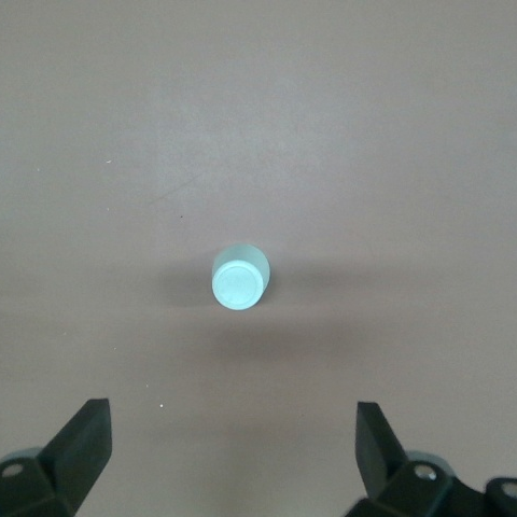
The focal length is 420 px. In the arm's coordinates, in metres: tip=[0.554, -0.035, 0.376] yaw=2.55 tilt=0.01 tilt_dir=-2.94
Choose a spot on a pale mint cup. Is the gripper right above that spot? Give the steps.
Pale mint cup: pixel (240, 279)
Going straight down, the gripper lands at: (251, 285)
Offset right in the picture ≈ -0.012 m
Offset up in the picture ≈ 0.007 m
Picture right, in the arm's axes = (cos(yaw), sin(yaw)) = (cos(2.55), sin(2.55)) = (-0.830, 0.558)
Picture up, in the arm's axes = (-sin(yaw), cos(yaw)) = (-0.558, -0.830)
Move = offset right * picture right + offset up * picture up = -0.012 * (-0.830, 0.558) + 0.007 * (-0.558, -0.830) = (0.006, -0.013) m
New position = tip + move = (0.554, -0.035) + (0.006, -0.013) = (0.560, -0.048) m
Distance to move = sqrt(0.006^2 + (-0.013)^2) = 0.014 m
Lined up (within 0.02 m)? 0.014 < 0.02, so yes
